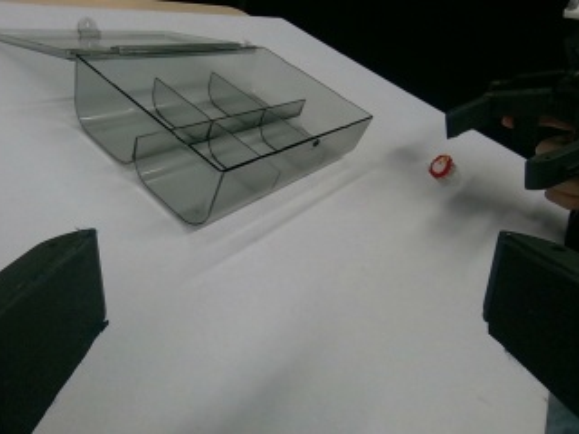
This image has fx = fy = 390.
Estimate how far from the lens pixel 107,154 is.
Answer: about 23.2cm
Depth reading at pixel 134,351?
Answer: about 15.2cm
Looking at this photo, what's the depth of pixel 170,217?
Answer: about 21.4cm
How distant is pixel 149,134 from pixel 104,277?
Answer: about 8.1cm
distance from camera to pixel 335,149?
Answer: about 30.6cm
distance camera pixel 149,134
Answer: about 20.7cm
